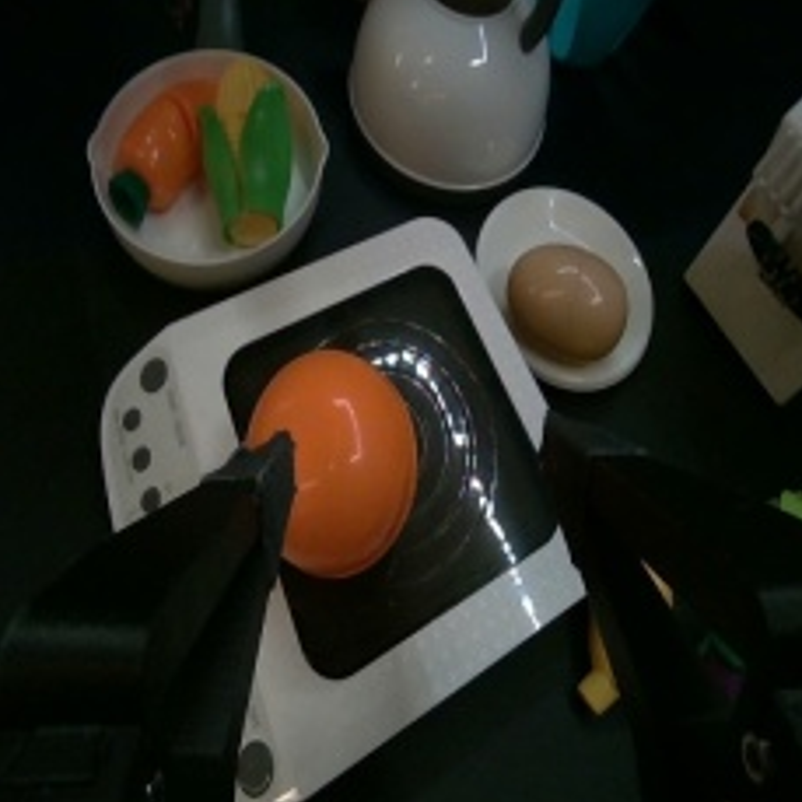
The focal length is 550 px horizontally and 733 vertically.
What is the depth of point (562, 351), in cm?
28.5
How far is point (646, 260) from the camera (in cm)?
33.6
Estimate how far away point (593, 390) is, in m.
0.292
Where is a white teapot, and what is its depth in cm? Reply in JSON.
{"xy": [460, 64], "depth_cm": 30.9}
